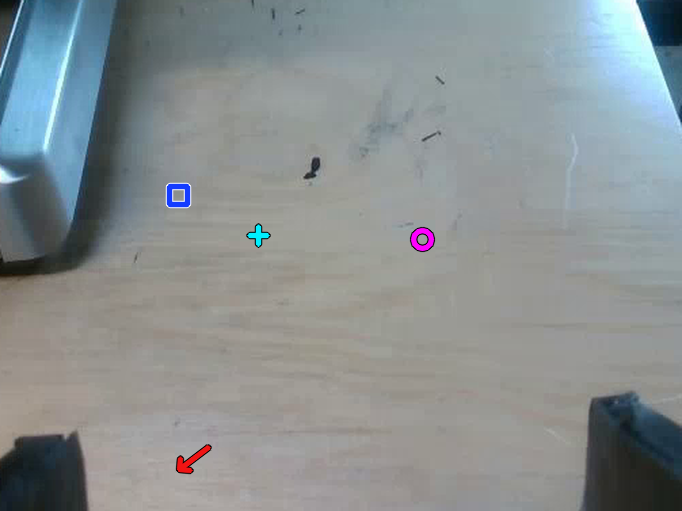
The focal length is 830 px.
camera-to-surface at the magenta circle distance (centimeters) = 34.5
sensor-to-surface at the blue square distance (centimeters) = 36.8
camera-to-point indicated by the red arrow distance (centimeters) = 28.9
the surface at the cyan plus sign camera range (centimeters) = 35.2
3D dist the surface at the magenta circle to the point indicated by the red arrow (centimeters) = 13.5
